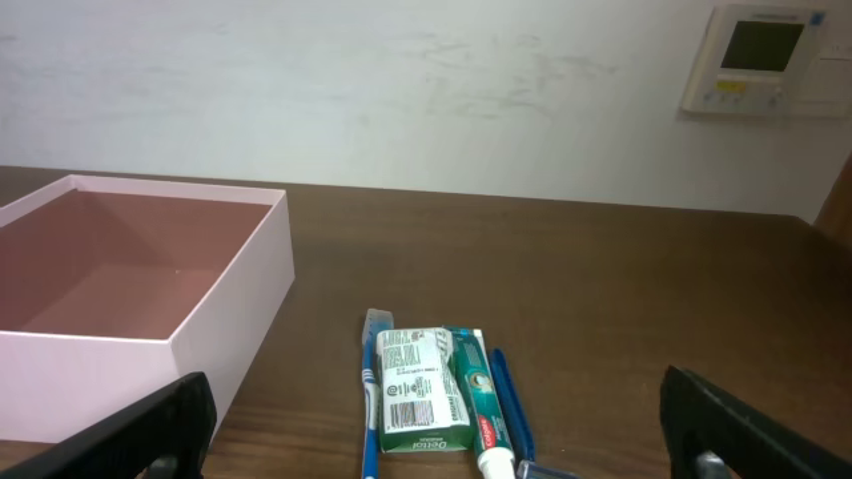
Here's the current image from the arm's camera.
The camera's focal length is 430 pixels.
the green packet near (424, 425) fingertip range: 17.3 cm
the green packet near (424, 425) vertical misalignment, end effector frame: 13.3 cm down
